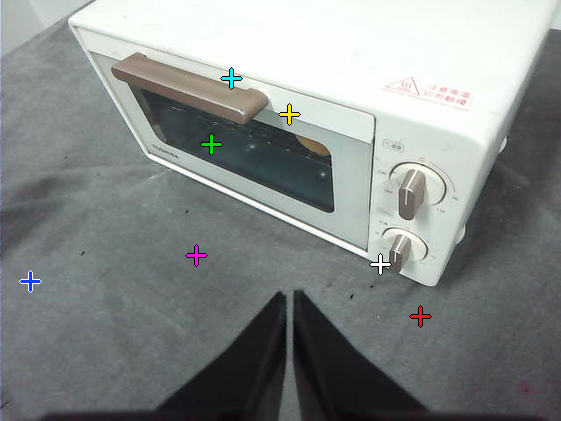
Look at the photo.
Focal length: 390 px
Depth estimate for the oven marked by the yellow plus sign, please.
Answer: Its depth is about 28.2 centimetres.
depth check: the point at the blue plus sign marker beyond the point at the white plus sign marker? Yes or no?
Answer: yes
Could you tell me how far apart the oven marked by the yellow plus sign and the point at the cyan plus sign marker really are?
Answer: Just about 5.0 centimetres.
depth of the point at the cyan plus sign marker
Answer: Looks like 28.8 centimetres.
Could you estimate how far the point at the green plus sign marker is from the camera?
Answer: Its depth is about 42.3 centimetres.
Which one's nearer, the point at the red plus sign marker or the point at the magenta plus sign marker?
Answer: the point at the red plus sign marker
